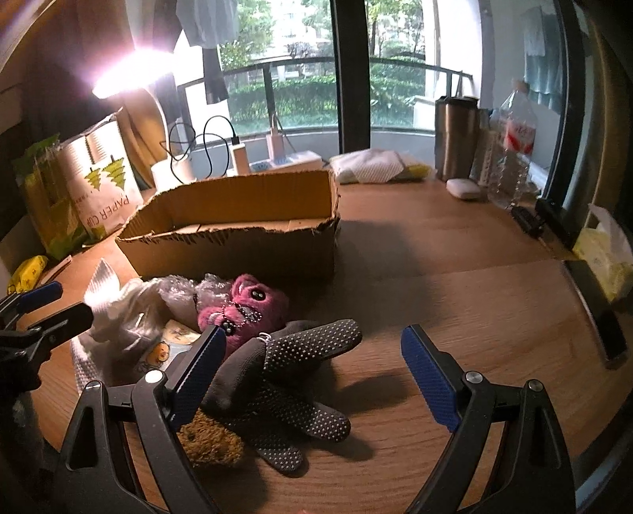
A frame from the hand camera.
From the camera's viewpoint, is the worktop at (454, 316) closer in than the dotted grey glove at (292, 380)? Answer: no
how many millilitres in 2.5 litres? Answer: 2500 ml
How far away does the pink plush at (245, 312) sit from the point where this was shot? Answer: Looks like 176 millimetres.
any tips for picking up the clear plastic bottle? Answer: Grip it gently around the body and keep it upright, since thin plastic can crumple if squeezed hard.
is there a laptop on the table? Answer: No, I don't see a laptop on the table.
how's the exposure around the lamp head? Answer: It's blown out to white, with a bright glow around it.
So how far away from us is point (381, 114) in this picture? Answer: Close to 1741 millimetres.
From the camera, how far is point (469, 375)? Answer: It's roughly 69 millimetres from the lens.
